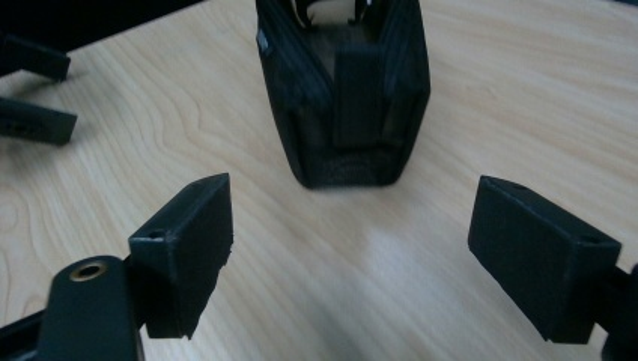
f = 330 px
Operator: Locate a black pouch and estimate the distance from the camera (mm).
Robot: (342, 98), 130 mm
